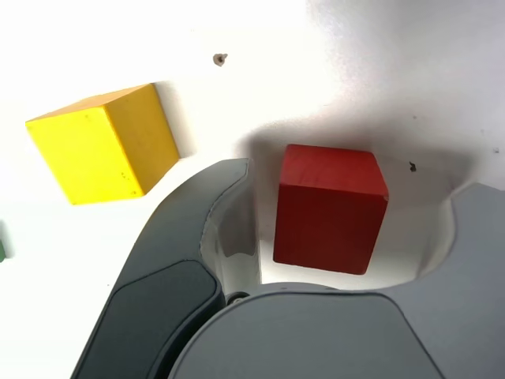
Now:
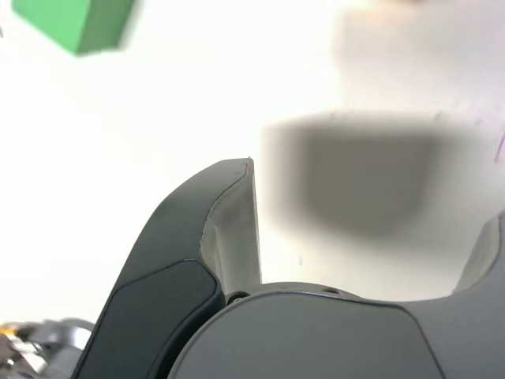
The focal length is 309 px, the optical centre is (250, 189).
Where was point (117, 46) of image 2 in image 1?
[5, 255]
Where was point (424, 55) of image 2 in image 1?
hidden
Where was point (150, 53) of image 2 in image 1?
[28, 253]
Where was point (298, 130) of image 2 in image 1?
hidden
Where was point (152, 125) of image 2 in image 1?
[63, 299]
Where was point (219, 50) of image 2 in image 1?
[69, 238]
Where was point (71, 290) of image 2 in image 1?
out of view
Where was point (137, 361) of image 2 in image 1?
on the gripper
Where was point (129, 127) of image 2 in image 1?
[50, 304]
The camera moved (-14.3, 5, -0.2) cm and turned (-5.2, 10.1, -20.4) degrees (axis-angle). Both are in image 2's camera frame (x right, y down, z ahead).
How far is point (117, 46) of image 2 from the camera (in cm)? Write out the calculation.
In image 1: (5, 255)
Lens distortion: small
Without the rotation = (5, 255) rotated by (5.2, -10.1, 20.4) degrees = (-102, 120)
Disparity in x = -102 - 117 = -219 px
Pixels from centre = -102 - 250 = -352 px
Depth = (focal length × move right - pixels from centre × move ahead) / disparity = (309 × (-14.3) - (-352) × (-0.2)) / (-219) = (-4418.7 - 70.4) / (-219) = -4489.1 / (-219) = 20.5 cm
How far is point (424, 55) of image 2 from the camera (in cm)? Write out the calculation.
In image 1: hidden, so can't triangulate
Estimated depth ≈ 16.7 cm
